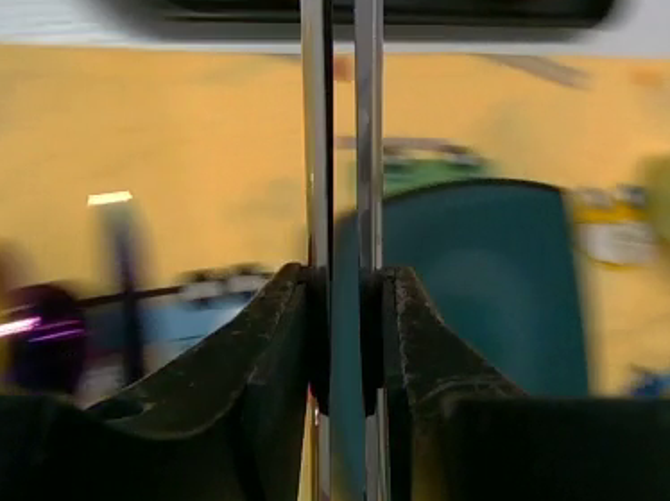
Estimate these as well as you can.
Query: What's the depth to point (647, 15) in centimeters?
Result: 49.2 cm
Query: What's the distance to point (416, 301) from the camera position in centimeters?
Result: 12.2 cm
Query: distance from camera to point (219, 360) in centimeters?
Result: 9.5 cm
Query: Which is closer: point (273, 228), point (495, 90)?
Result: point (273, 228)
Query: distance from point (647, 15) to point (513, 142) in centimeters?
Result: 18.0 cm
Query: i need the depth for point (513, 142)
Use centimeters.
Result: 41.5 cm
